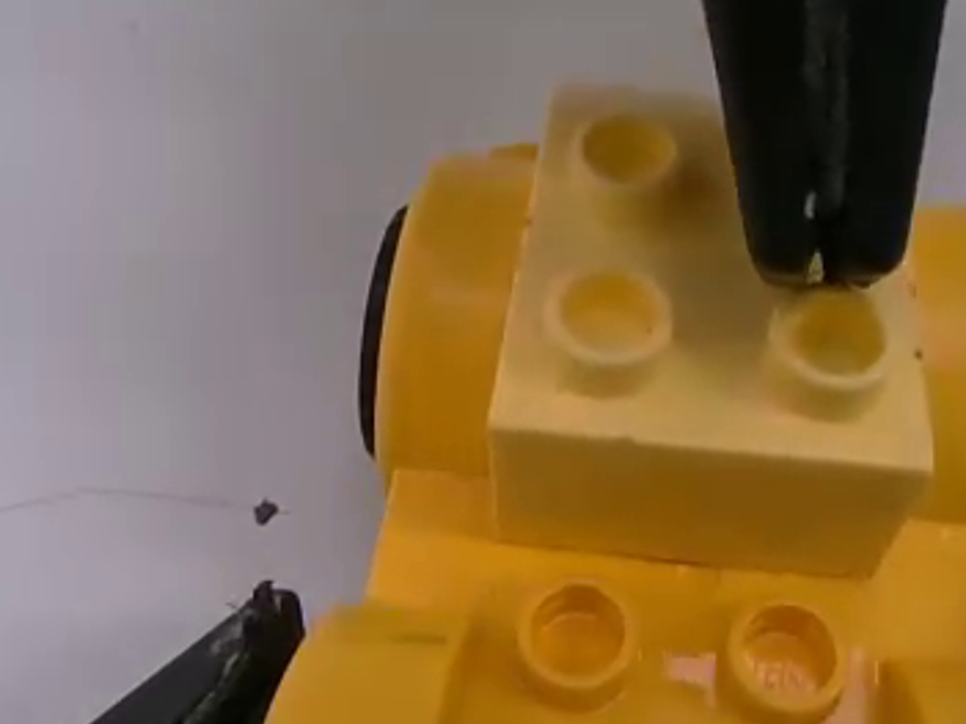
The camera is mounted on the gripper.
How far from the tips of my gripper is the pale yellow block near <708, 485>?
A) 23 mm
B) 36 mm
A)

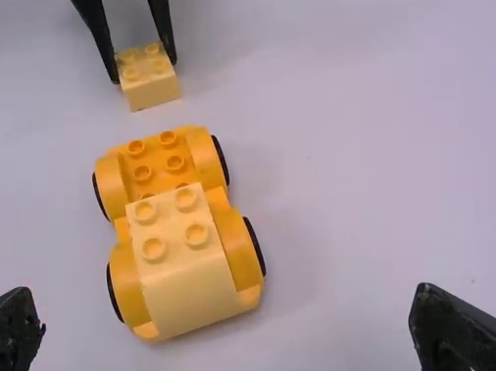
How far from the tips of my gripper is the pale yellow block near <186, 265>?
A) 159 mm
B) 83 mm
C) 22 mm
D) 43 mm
D)

